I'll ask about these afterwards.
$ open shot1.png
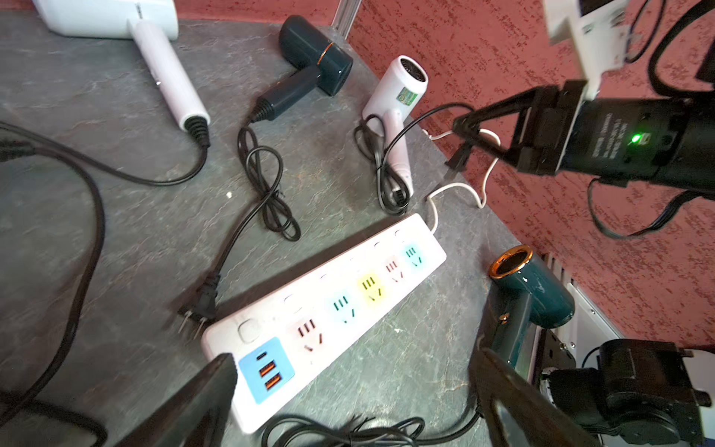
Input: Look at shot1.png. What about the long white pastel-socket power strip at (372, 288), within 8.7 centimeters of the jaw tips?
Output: nope
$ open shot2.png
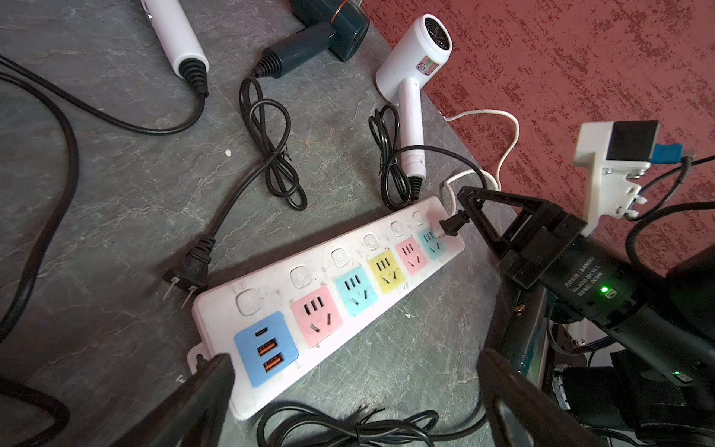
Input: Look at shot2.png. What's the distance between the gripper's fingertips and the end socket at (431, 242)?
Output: Looks like 22.7 centimeters.
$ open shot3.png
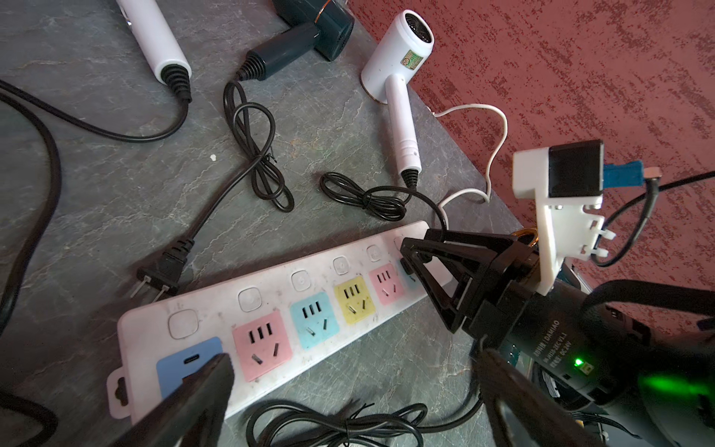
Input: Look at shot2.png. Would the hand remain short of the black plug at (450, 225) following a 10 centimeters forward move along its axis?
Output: yep
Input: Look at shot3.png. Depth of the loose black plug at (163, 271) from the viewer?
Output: Its depth is about 18.1 centimeters.
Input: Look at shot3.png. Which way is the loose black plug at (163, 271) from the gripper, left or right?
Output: The answer is left.
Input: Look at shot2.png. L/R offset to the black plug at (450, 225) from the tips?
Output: 11.0 centimeters to the right.
